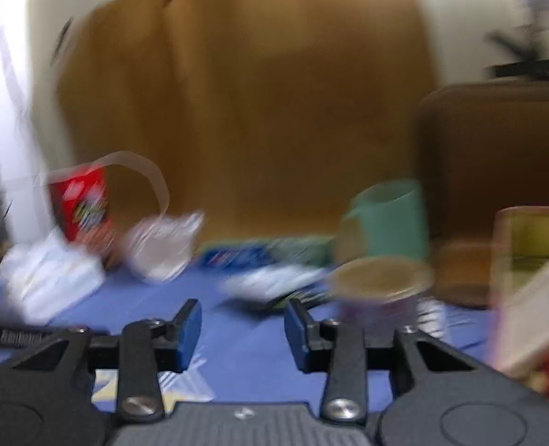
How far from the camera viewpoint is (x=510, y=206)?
393mm

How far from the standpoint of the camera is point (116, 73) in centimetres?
59.4

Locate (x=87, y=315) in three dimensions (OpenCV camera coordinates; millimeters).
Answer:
(-247, 126, 399)

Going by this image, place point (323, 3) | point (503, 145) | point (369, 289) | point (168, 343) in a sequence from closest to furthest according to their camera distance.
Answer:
point (168, 343)
point (369, 289)
point (503, 145)
point (323, 3)

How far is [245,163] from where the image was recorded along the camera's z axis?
0.569m

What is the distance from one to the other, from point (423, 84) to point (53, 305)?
1.977ft

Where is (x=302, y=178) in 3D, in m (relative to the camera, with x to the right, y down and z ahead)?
(0.045, -0.071, 0.541)

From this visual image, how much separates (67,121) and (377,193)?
693 millimetres

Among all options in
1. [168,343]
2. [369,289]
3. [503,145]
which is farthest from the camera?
[503,145]

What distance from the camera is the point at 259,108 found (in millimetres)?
528

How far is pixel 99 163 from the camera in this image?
2.242 feet

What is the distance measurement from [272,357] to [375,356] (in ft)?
0.709

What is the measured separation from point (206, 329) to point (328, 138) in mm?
327

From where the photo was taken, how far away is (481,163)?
0.401m

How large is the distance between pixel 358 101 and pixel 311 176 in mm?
139

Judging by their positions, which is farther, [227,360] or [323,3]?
[323,3]

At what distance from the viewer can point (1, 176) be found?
0.652 m

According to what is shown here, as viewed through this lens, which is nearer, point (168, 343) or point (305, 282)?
point (168, 343)

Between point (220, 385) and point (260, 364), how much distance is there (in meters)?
0.041

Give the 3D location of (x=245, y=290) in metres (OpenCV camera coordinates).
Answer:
(-0.033, 0.077, 0.384)

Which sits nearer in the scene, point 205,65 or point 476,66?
point 476,66

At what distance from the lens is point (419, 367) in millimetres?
70

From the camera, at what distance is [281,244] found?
1.615ft
